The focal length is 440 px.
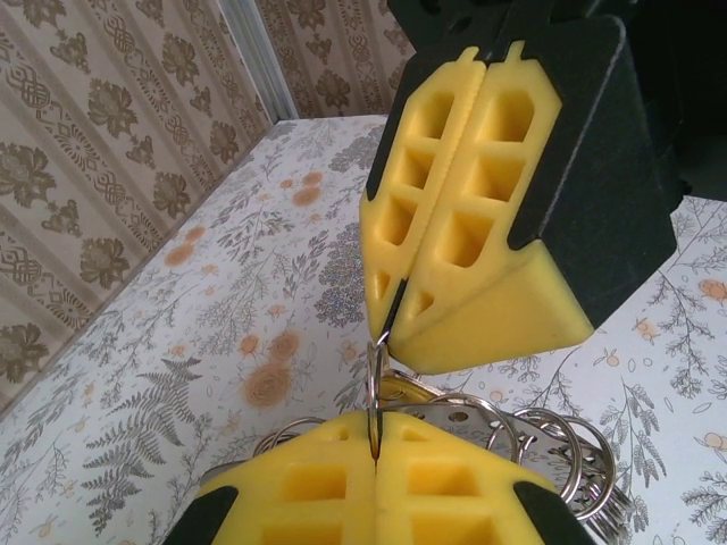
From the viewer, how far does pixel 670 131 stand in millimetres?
92

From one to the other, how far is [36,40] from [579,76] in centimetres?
61.2

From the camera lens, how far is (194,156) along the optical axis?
68.4cm

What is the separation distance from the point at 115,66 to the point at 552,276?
0.653 meters

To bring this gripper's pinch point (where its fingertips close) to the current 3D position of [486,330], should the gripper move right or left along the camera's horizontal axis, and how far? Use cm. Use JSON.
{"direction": "right", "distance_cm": 2.2}

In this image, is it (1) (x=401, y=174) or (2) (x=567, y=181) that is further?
(1) (x=401, y=174)

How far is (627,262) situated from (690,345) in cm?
29.6

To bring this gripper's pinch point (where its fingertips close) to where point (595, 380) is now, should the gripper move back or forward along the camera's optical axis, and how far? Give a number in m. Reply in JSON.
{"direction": "forward", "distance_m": 0.225}

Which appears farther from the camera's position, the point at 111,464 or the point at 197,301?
the point at 197,301

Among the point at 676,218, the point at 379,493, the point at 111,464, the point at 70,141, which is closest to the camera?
the point at 379,493

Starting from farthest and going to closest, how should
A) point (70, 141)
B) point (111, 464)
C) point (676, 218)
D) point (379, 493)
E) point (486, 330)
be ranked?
point (70, 141) → point (676, 218) → point (111, 464) → point (486, 330) → point (379, 493)

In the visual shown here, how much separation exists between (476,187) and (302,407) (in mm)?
316

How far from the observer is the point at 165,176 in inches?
25.14

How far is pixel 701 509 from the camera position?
0.824 feet

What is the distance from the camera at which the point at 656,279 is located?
363 millimetres

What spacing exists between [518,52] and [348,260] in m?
0.402

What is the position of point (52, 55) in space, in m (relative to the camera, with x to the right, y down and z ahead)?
(-0.355, -0.247, 0.495)

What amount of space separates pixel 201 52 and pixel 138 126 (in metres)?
0.172

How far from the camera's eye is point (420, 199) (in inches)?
3.67

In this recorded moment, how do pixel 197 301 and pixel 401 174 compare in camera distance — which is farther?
pixel 197 301

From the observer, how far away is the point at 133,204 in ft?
1.962

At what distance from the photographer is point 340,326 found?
1.367 feet

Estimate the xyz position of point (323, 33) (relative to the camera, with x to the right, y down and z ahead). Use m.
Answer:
(-0.071, -0.384, 0.704)

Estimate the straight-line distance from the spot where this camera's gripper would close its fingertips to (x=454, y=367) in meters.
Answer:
0.023

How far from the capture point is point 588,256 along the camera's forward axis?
8.1 centimetres

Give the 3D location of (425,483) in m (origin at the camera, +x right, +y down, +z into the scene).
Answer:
(0.010, 0.035, 0.073)

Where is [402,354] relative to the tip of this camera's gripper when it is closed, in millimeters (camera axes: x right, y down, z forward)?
(6, -17, 0)
